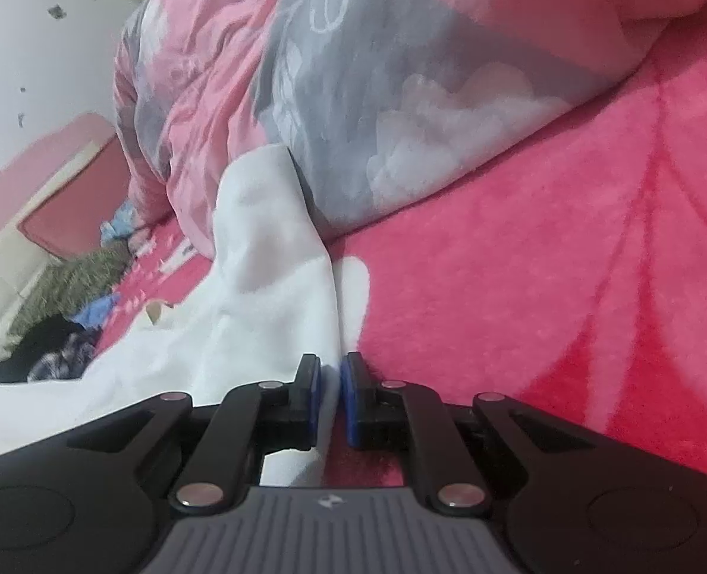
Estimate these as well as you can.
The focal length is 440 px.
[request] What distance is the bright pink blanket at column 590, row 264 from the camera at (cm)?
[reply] Roughly 11.0 cm from the viewpoint.
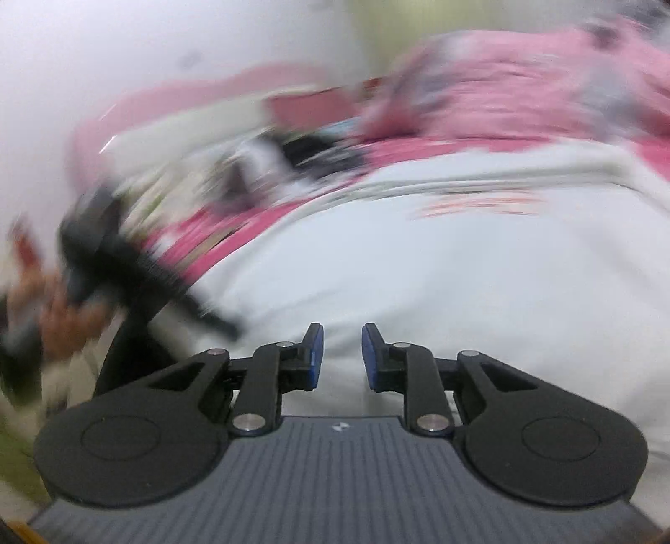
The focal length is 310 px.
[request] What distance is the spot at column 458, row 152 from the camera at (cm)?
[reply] Roughly 61.9 cm from the viewpoint.
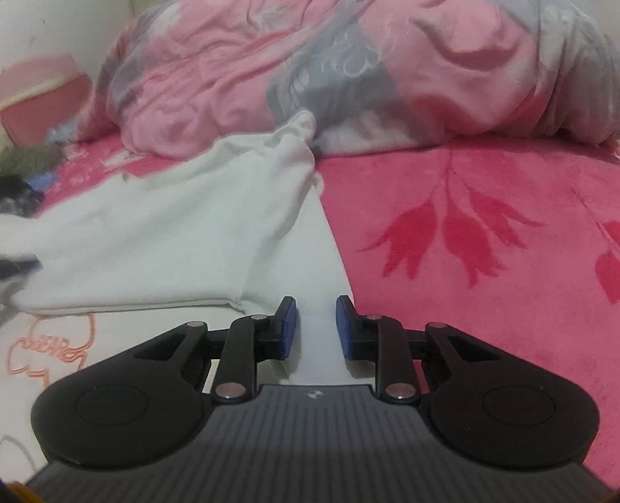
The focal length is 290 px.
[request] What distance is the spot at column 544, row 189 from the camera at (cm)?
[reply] Roughly 20.9 cm from the viewpoint.
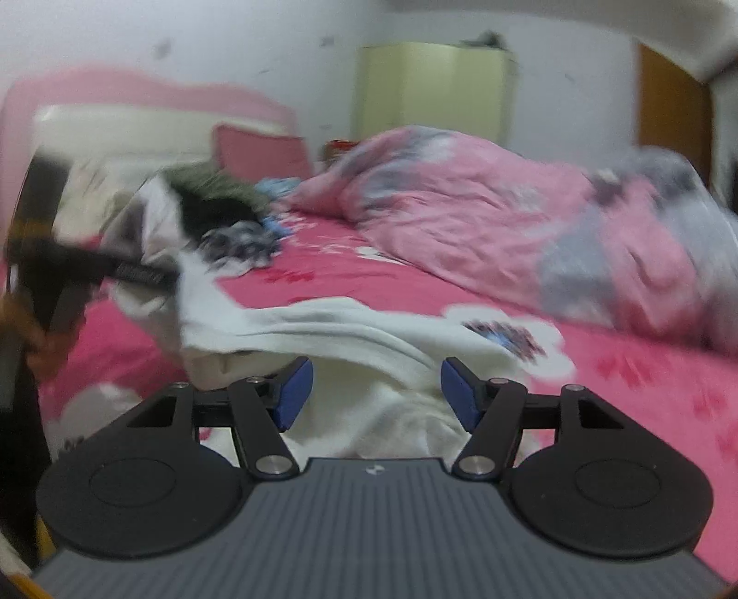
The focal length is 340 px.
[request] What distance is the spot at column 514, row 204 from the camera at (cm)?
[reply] Roughly 76.2 cm from the viewpoint.
